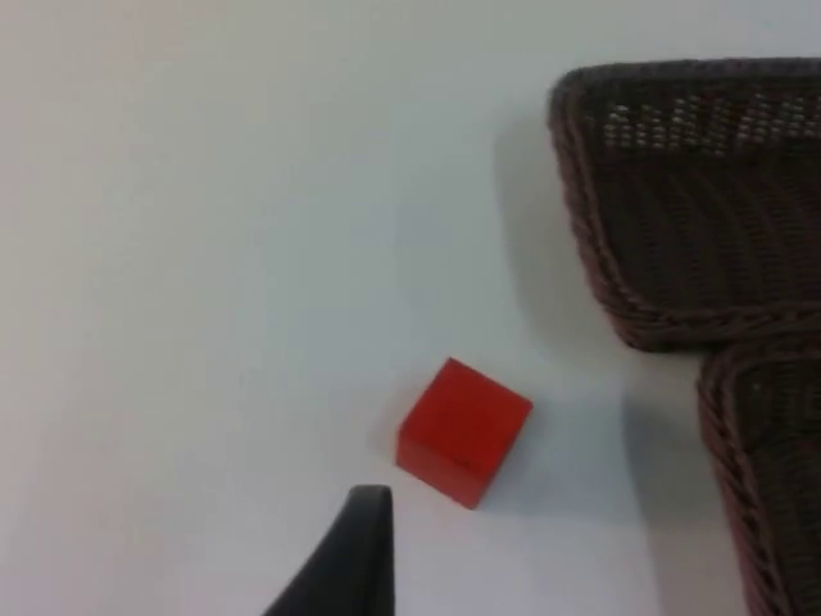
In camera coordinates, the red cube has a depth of 37.2 centimetres.
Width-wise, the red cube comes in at 4.8 centimetres.
